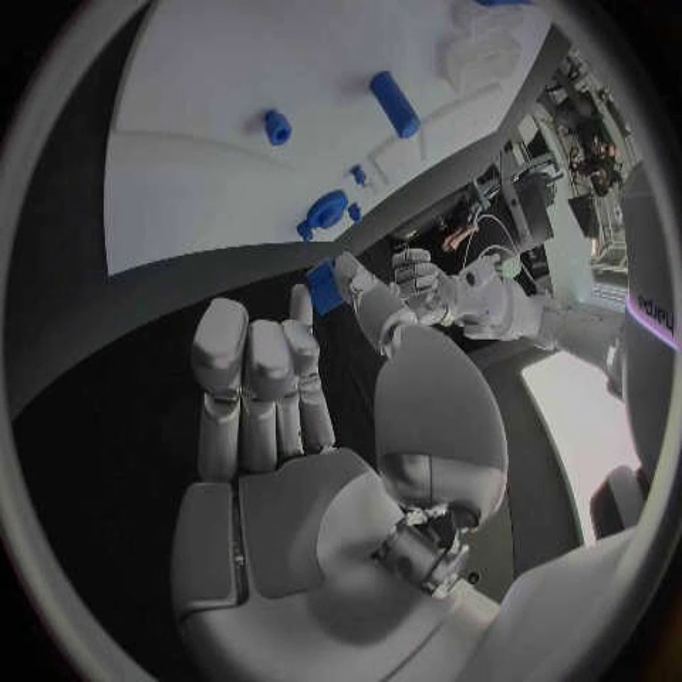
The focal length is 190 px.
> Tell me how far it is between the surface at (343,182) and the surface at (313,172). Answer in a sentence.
It comes to 6.1 cm.
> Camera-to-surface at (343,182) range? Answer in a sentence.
It's roughly 20.9 cm from the lens.
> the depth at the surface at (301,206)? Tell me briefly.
21.3 cm.
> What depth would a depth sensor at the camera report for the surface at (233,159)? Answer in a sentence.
It's about 9.8 cm away.
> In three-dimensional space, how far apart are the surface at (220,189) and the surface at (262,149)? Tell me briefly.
Looks like 4.1 cm.
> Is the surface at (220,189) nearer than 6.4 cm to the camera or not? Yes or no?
no
